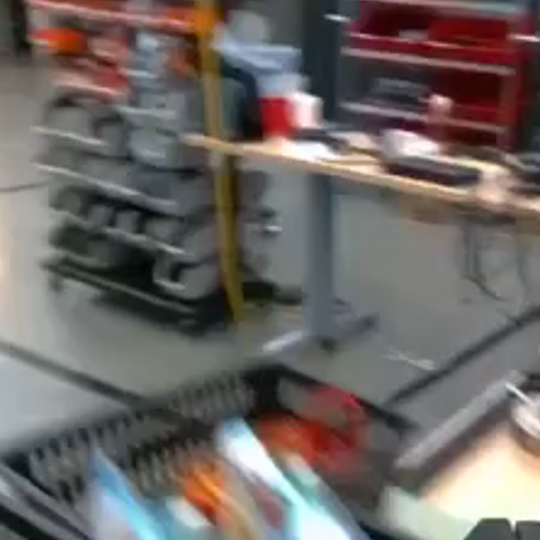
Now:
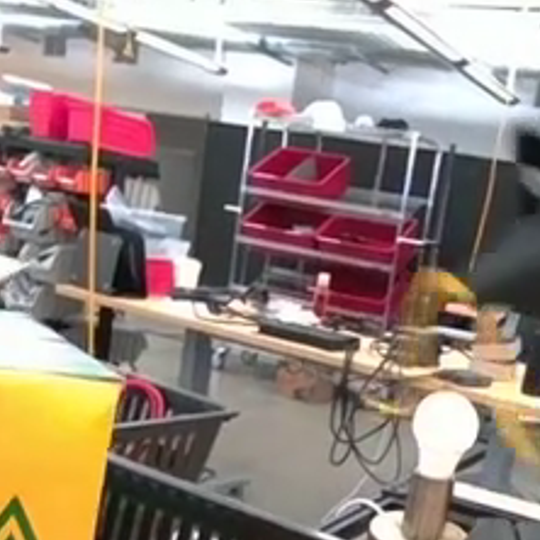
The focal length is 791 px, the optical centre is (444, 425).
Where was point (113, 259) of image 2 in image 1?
[231, 102]
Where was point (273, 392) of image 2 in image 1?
[394, 213]
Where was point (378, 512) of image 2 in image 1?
[518, 395]
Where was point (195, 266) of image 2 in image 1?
[313, 102]
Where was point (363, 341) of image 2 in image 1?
[486, 172]
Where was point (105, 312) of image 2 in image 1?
[231, 158]
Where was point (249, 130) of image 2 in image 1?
out of view
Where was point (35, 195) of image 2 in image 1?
[146, 40]
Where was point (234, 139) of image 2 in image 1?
out of view
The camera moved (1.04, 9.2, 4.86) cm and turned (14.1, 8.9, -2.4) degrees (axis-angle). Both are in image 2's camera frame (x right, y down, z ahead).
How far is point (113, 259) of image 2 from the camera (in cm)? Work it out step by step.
Same point in image 1: (231, 102)
Lens distortion: small
With the camera's turn undone = (231, 102) rotated by (-14.1, -8.9, 2.4) degrees = (122, 291)
Parallax in y = 291 - 259 = 32 px
Pixels from centre = 291 - 425 = -134 px
Depth = (focal length * move down - pixels from centre * move ahead) / parallax = (791 * 9.2 - (-134) * 4.86) / 32 = (7277.2 - (-651.24)) / 32 = 7928.44 / 32 = 247.8 cm
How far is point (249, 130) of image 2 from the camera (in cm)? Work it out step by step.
Same point in image 1: out of view, so can't triangulate
Estimated depth ~ 495.1 cm
